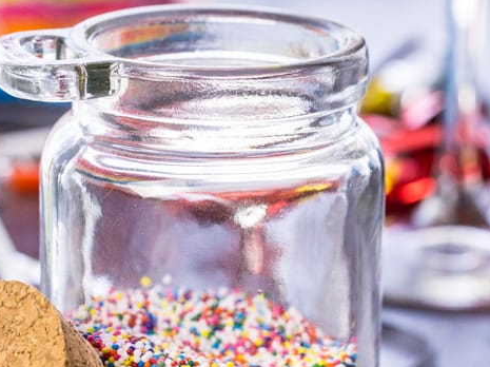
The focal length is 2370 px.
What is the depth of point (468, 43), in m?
0.58
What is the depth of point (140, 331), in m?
0.44
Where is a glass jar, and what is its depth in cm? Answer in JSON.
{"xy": [213, 247], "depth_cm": 44.3}
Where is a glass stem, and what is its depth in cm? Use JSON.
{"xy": [463, 66], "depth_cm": 58.3}
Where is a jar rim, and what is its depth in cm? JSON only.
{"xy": [177, 21], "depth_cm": 46.7}
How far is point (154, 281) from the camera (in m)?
0.45
